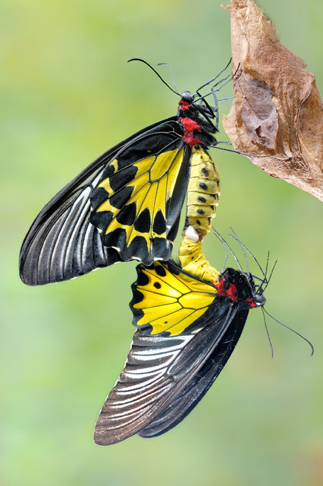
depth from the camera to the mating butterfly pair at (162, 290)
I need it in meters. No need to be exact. 0.26 m
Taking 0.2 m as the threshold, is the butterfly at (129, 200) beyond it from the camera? Yes
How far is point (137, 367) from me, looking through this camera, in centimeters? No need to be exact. 25 cm
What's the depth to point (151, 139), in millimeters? 258 mm
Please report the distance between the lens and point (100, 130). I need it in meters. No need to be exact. 0.33 m
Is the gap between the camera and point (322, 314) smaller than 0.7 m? Yes
